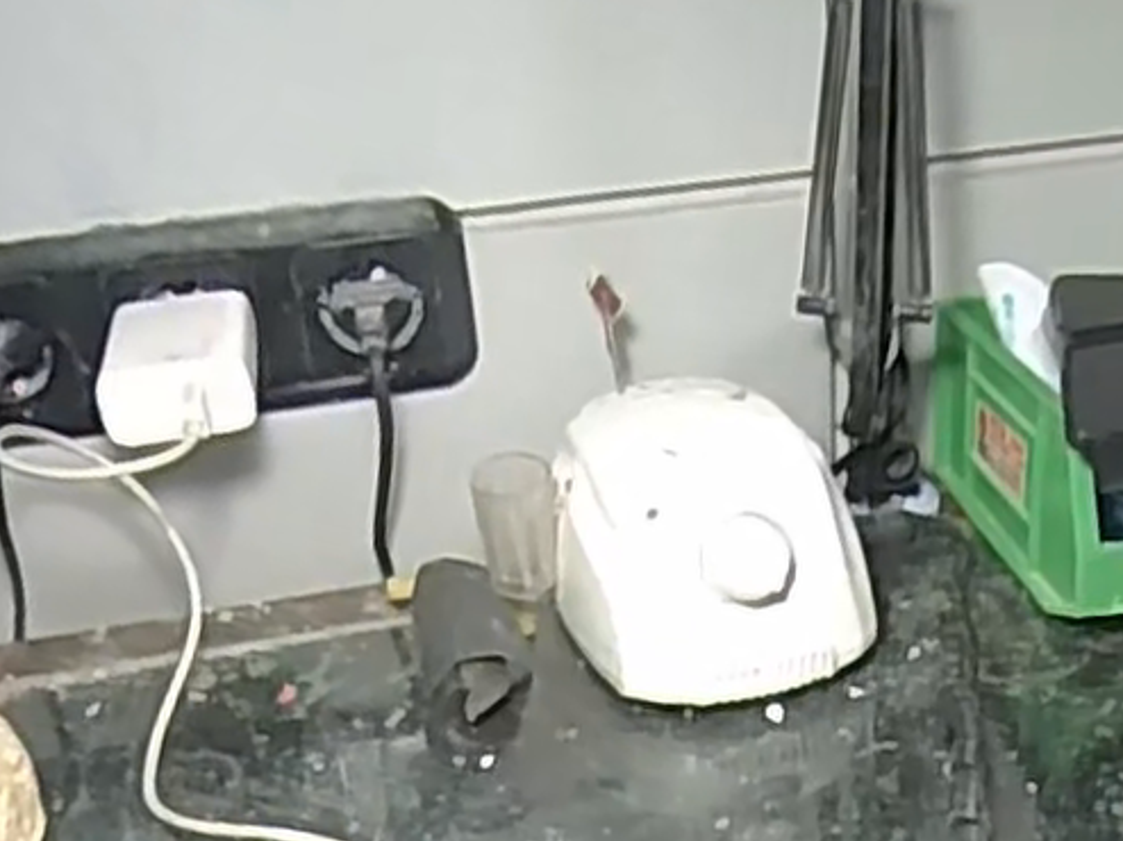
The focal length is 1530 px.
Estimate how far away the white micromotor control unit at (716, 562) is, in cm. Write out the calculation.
Edges: (712, 378), (712, 707)
Physical size ~ 12.6 cm
Apparent size = 707 - 378 = 329 px
Distance from the camera = focal length * physical size / apparent size = 1530 * 12.6 / 329 = 58.6 cm
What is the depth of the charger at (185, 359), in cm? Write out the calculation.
Edges: (97, 373), (257, 372)
Physical size ~ 5.9 cm
Apparent size = sqrt((257 - 97)**2 + (373 - 372)**2) = 160 px
Distance from the camera = focal length * physical size / apparent size = 1530 * 5.9 / 160 = 56.4 cm
